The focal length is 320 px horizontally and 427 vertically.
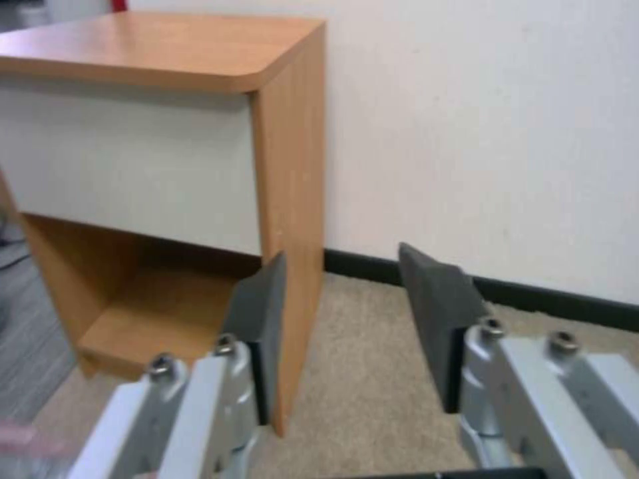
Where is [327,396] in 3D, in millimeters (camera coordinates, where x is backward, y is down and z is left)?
(-619, 226, -16)

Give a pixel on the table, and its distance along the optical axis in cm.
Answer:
(167, 54), 36.6 cm

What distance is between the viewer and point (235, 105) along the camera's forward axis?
0.338 metres

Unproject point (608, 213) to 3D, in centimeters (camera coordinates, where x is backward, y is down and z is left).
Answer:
(-70.3, -4.1, -63.4)

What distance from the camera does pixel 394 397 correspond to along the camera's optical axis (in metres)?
0.625

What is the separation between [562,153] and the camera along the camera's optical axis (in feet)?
2.186

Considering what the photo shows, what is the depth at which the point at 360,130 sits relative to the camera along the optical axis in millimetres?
718

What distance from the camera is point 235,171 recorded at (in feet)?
1.233

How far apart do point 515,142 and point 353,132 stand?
0.339 metres

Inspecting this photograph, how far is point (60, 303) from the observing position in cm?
54.6

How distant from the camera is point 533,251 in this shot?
2.538 feet

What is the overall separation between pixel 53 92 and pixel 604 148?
92.4cm

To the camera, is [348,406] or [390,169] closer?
[348,406]

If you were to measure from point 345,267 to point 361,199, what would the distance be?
5.65 inches

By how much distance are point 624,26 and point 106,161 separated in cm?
83.6

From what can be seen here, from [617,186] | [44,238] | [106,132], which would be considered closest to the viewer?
[106,132]

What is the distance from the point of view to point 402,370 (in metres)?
0.667

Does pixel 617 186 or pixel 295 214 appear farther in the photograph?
pixel 617 186
